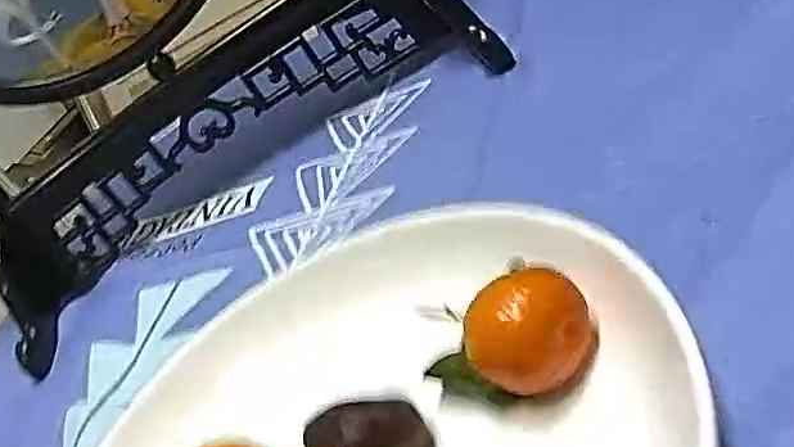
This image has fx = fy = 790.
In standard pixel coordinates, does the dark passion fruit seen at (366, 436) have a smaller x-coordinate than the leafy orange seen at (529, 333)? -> Yes
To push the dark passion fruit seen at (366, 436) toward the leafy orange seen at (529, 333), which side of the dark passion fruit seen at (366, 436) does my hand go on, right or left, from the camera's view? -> Left
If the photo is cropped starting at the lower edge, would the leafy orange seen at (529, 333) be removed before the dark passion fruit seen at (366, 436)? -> No
